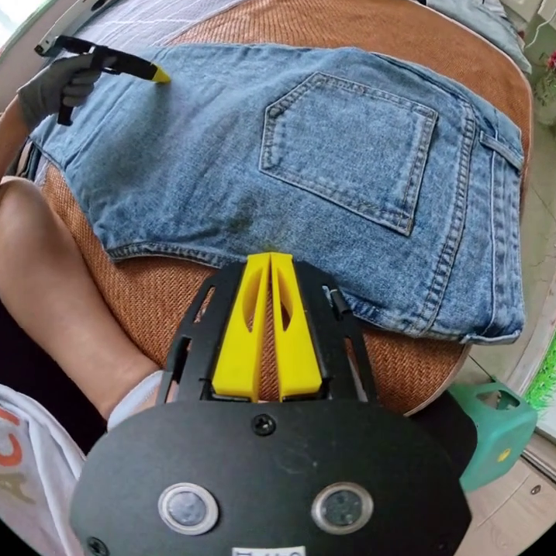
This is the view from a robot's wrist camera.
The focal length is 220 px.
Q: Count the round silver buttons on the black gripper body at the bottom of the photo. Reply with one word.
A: Two
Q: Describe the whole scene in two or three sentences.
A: A folded blue denim garment with a back pocket showing lies on a brown woven surface. A black gripper with yellow fingertips reaches in from the bottom, and a gloved hand at the upper left holds another black tool with a yellow tip near the fabric. Part of a person's bare limb is visible on the left, and a green plastic object sits at the lower right.
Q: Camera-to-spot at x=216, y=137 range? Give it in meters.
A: 0.202
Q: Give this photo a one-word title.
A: Denim
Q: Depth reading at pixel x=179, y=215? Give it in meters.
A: 0.197
